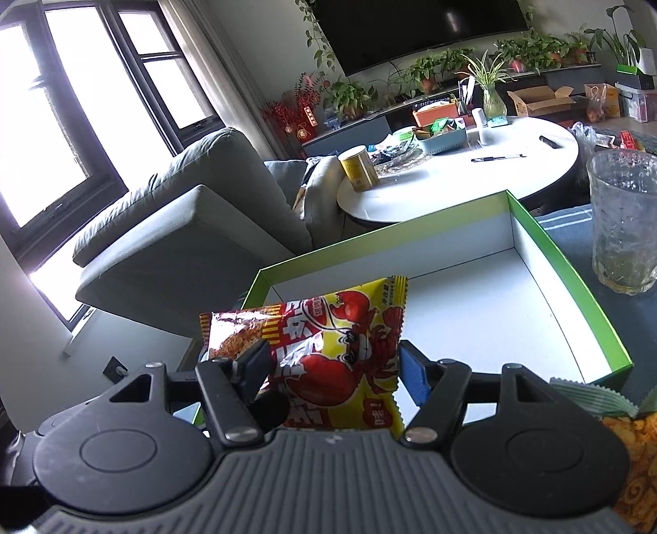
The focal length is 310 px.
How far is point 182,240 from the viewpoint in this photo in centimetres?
45.7

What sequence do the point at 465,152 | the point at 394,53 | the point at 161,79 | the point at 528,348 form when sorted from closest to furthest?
the point at 528,348
the point at 465,152
the point at 161,79
the point at 394,53

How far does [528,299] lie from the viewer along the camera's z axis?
22.8 cm

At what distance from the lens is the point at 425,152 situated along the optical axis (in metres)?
0.870

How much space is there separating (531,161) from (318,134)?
1927mm

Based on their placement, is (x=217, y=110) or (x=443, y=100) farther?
(x=217, y=110)

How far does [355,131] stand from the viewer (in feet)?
6.892

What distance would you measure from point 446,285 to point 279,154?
7.296ft

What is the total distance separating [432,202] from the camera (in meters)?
0.641

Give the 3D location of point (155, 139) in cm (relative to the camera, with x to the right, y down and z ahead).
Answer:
(-106.6, -80.7, 148.7)

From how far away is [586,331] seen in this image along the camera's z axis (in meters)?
0.136

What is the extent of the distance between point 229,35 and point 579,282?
279.6 centimetres

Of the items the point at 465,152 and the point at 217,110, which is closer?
the point at 465,152

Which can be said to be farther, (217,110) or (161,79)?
(217,110)

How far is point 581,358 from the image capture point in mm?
148

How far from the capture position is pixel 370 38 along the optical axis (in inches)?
70.31

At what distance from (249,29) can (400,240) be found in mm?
2571

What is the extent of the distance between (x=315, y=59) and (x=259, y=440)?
2549mm

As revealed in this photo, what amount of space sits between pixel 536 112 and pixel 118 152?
248.0 cm

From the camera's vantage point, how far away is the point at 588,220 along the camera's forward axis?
247mm

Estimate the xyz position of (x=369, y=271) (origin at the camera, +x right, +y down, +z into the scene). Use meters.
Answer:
(0.039, -0.002, 0.324)

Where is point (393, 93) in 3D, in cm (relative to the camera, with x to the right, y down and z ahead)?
(47.8, -139.6, 205.0)

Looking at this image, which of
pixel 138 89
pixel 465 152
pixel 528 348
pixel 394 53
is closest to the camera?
pixel 528 348
